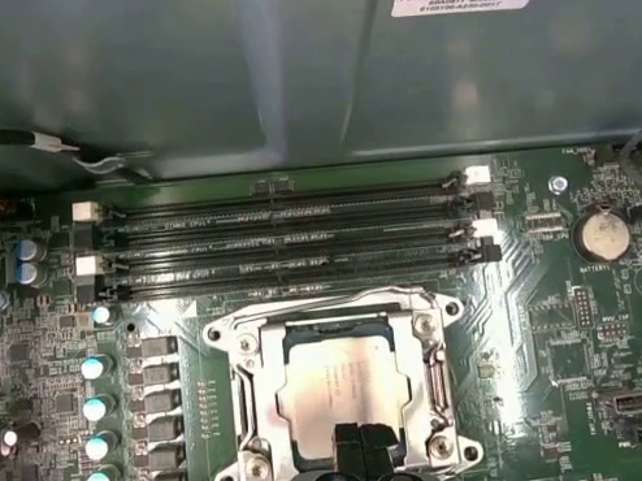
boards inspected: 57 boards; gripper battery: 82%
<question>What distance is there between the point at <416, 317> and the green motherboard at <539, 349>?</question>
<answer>2.1 inches</answer>
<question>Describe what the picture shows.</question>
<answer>A green computer motherboard inside a metal case, with a processor in its socket, a row of long dark memory slots above it and the dark tips of a gripper at the bottom edge.</answer>
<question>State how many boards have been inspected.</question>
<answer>57 boards</answer>
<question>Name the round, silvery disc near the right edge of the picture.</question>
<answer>It is a coin cell battery.</answer>
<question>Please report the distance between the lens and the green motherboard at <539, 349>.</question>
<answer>8.1 inches</answer>
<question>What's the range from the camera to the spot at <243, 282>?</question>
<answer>8.0 inches</answer>
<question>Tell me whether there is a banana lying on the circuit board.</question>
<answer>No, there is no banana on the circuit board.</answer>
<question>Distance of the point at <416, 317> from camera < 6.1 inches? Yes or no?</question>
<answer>no</answer>
